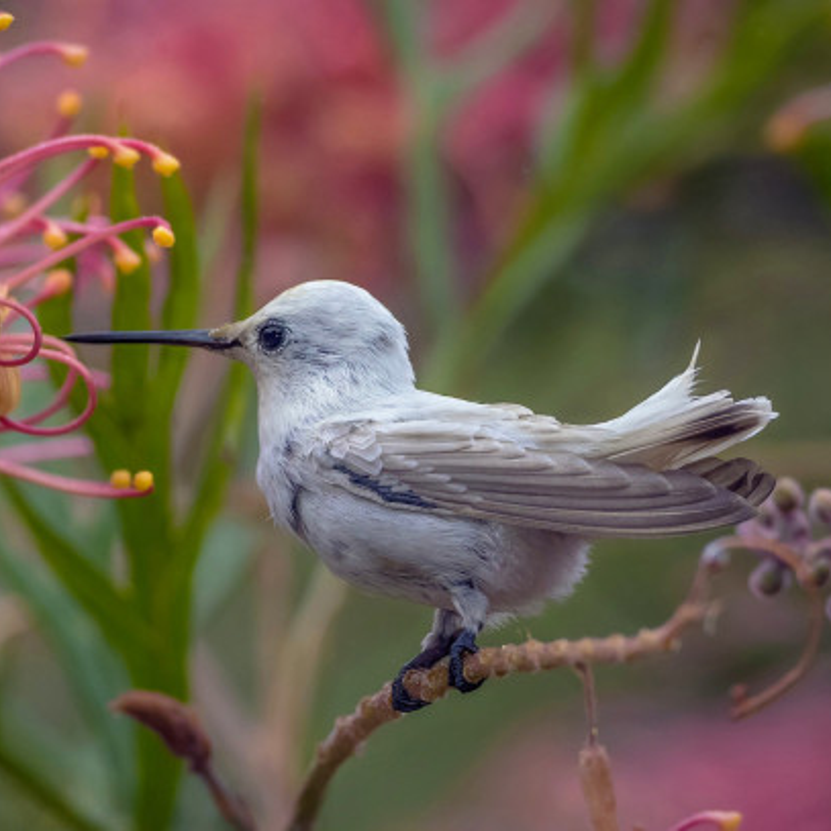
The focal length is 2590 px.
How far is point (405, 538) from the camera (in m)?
0.343
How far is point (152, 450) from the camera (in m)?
0.421
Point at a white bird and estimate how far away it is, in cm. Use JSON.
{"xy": [460, 470], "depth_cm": 34.1}
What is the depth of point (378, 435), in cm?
34.8
